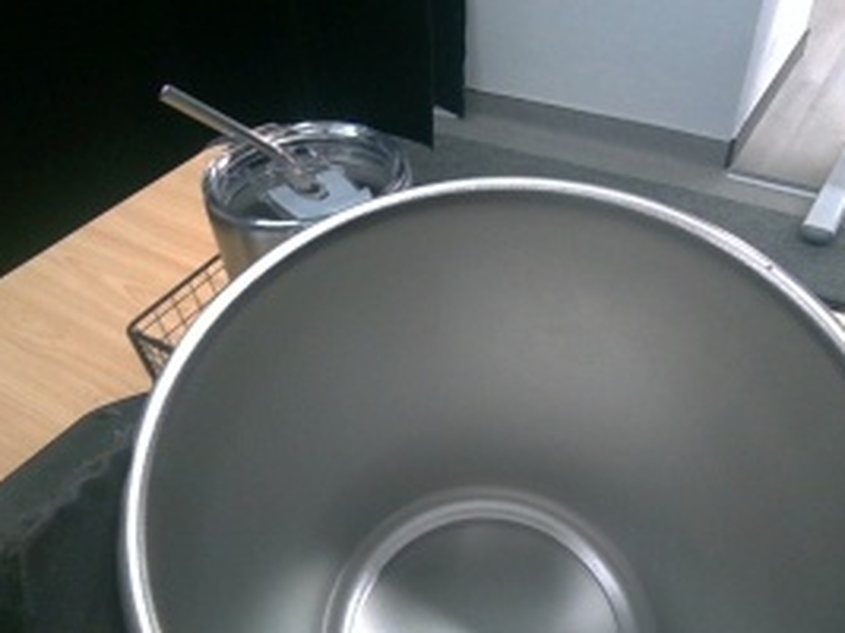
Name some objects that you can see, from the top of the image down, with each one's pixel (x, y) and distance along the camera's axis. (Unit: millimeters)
- metal straw: [302, 178]; 285 mm
- black wire basket: [159, 330]; 483 mm

